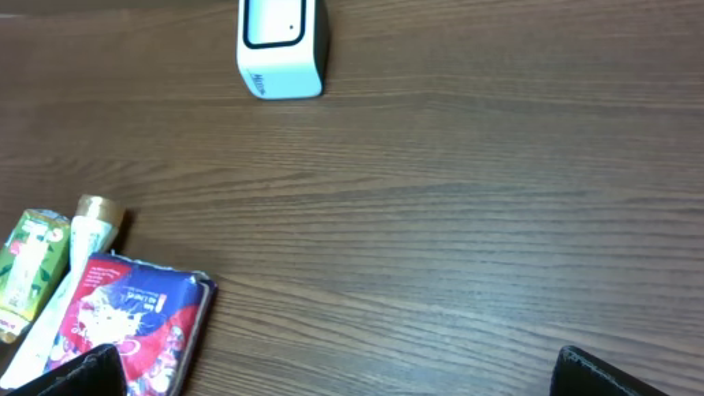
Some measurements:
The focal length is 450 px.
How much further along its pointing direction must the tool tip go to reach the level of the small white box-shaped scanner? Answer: Approx. 0.420 m.
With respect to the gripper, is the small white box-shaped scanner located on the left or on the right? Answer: Left, as far as I can tell.
